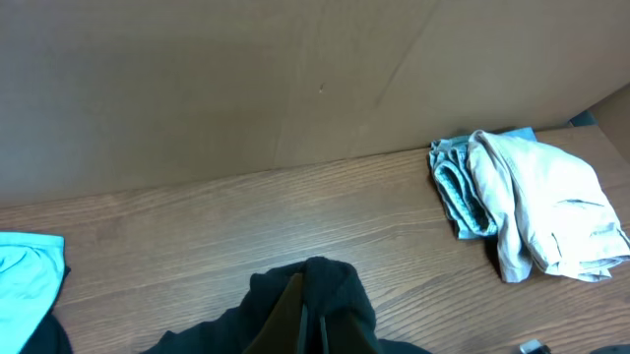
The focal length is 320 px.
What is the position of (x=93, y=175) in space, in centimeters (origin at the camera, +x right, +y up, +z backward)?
(-32.5, 0.3, -46.2)

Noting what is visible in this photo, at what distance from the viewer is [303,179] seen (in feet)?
1.981

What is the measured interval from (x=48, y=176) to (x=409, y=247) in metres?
0.564

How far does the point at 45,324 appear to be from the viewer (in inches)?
16.41

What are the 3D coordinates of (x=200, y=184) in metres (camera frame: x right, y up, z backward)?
(-0.204, -0.012, -0.564)

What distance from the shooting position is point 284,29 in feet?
1.008

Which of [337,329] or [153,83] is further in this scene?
[153,83]

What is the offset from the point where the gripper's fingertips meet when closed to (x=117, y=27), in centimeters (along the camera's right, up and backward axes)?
(-16.2, 15.7, -16.4)

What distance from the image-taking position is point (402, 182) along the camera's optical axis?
63.6 centimetres

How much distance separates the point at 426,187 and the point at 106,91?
548 mm

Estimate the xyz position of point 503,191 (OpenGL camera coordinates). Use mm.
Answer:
(325, -24, -552)

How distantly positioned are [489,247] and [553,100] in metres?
0.350

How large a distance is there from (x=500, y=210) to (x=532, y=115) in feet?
1.015

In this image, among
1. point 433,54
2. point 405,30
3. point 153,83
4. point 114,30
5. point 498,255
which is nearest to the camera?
point 114,30

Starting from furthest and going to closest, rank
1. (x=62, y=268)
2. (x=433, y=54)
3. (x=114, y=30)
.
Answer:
1. (x=62, y=268)
2. (x=433, y=54)
3. (x=114, y=30)

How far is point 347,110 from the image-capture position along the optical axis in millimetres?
477

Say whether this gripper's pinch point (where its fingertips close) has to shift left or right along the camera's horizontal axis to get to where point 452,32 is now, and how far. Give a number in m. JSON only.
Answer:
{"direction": "right", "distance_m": 0.165}

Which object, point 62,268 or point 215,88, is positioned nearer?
point 215,88

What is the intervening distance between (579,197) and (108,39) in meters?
0.751

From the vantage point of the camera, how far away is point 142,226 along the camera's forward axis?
512 mm

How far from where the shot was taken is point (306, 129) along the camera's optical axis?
1.619ft

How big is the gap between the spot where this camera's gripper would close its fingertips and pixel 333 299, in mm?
21

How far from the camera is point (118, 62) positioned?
0.291 m

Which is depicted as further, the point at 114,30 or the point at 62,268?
the point at 62,268

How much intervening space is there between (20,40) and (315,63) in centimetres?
25.9

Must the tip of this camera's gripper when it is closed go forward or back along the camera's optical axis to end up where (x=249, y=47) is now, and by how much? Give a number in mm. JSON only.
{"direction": "forward", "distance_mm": 221}

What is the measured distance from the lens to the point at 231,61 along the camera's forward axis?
327mm
